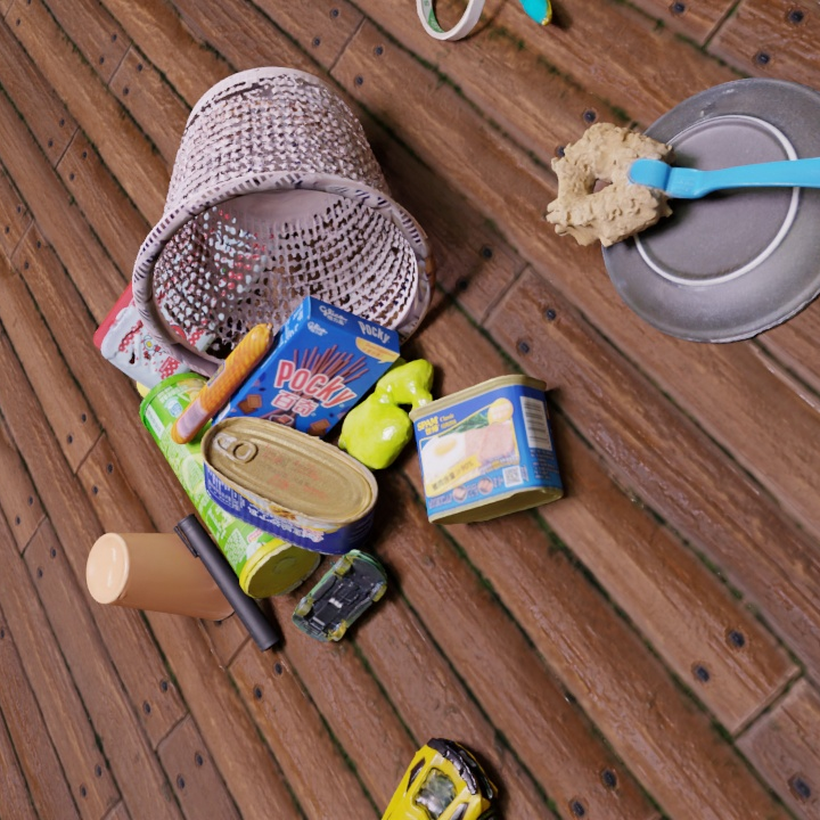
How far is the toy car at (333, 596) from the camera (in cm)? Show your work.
Edge pixels: (377, 560), (305, 633)
Actual size across the view ≈ 8.0 cm
Size in pixels = √((377 − 305)² + (633 − 560)²) = 103 px
Focal length ≈ 1050 px
Distance from the camera = focal length × actual size ÷ size in pixels = 1050 × 8.0 ÷ 103 = 81.6 cm
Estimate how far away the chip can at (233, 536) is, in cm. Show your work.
Edge pixels: (160, 385), (294, 589)
Actual size across the view ≈ 21.2 cm
Size in pixels = √((294 − 160)² + (589 − 385)²) = 244 px
Distance from the camera = focal length × actual size ÷ size in pixels = 1050 × 21.2 ÷ 244 = 91.2 cm
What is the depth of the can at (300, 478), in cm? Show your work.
Edge pixels: (201, 446), (373, 520)
Actual size across the view ≈ 14.8 cm
Size in pixels = √((373 − 201)² + (520 − 446)²) = 187 px
Distance from the camera = focal length × actual size ÷ size in pixels = 1050 × 14.8 ÷ 187 = 83.1 cm
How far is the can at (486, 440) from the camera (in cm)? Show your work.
Edge pixels: (474, 385), (497, 517)
Actual size across the view ≈ 9.6 cm
Size in pixels = √((497 − 474)² + (517 − 385)²) = 134 px
Distance from the camera = focal length × actual size ÷ size in pixels = 1050 × 9.6 ÷ 134 = 75.2 cm
